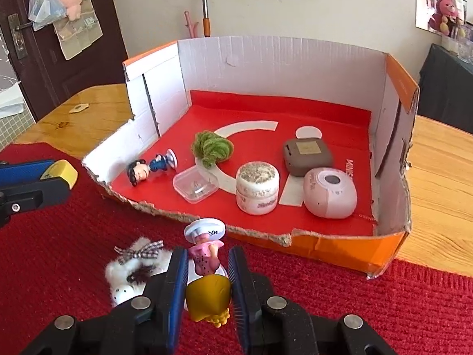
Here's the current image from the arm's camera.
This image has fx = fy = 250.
### which way would the cardboard box @ 329,79 have to go, left or right, to be in the middle of the frame horizontally?
left

### Against the cardboard box @ 329,79, is the green scrunchie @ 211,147 positioned right or left in this shot?
left

### Image-space vertical direction of the cardboard box @ 329,79 relative to the glitter-lidded jar: up or down?
up

